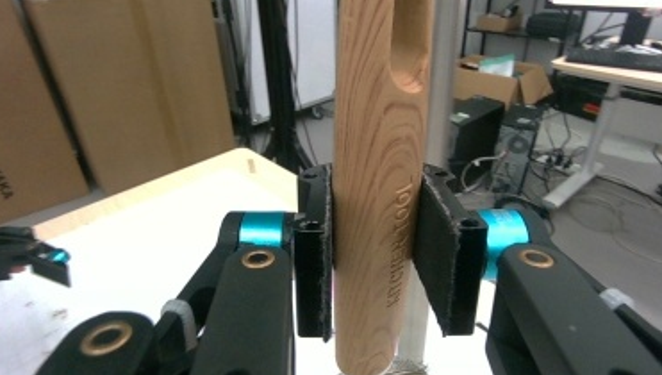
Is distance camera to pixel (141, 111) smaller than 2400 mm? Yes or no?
Yes.
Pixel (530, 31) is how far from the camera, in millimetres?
In camera coordinates, pixel (530, 31) has a depth of 2729 mm.
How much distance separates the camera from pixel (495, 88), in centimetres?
In camera coordinates, pixel (495, 88) has a depth of 237.8 cm.
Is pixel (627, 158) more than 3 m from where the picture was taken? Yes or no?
No.
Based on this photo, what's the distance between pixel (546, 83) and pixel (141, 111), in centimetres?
Between pixel (546, 83) and pixel (141, 111), the distance is 242.9 cm.
